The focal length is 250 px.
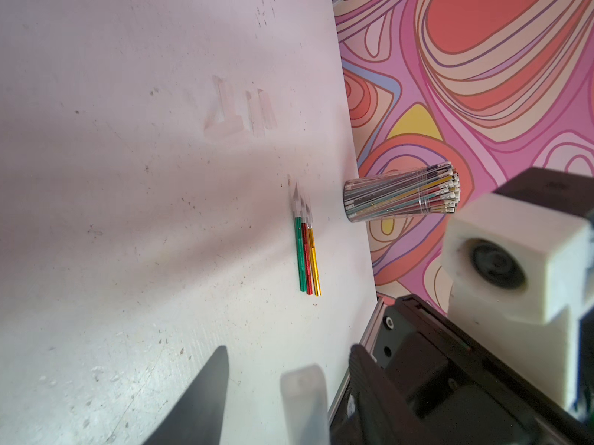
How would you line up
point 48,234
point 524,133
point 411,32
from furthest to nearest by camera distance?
point 411,32, point 524,133, point 48,234

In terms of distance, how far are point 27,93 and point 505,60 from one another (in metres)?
0.674

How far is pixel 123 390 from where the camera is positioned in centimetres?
15.1

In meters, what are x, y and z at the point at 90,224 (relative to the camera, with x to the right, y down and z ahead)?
(-0.122, 0.001, 0.142)

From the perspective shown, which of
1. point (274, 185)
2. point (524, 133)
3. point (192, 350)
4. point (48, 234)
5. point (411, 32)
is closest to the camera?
point (48, 234)

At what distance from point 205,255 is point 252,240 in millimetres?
61

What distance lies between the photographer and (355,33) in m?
0.591

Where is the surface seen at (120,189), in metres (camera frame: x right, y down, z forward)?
(-0.115, -0.020, 0.158)

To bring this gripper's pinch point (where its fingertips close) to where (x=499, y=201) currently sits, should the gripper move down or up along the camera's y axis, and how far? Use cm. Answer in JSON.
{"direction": "up", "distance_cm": 5.6}

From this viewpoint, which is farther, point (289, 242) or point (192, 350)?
point (289, 242)

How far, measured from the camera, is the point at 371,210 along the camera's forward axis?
0.481 meters

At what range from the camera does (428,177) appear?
42.5cm

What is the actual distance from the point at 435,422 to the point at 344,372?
1.215 ft

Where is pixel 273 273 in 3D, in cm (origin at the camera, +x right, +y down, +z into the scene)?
(-2.8, 5.5, 28.9)

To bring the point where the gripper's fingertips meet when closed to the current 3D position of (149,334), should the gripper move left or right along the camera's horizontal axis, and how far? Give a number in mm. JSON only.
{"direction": "left", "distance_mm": 97}

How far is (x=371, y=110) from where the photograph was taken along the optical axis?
60.7 cm

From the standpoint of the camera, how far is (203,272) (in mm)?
207

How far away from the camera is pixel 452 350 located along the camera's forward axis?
12.6 cm

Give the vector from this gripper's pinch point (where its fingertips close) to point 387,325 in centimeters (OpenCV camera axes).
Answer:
(5.9, 1.1, 6.2)

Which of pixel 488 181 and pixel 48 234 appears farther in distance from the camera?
pixel 488 181

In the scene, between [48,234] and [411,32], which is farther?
[411,32]

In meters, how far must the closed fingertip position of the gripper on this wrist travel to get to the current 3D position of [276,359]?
0.209

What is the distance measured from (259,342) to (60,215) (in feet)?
0.647

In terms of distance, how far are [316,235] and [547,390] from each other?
295 millimetres

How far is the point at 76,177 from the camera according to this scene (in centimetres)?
13.8

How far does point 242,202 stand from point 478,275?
0.671ft

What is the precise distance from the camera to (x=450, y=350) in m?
0.126
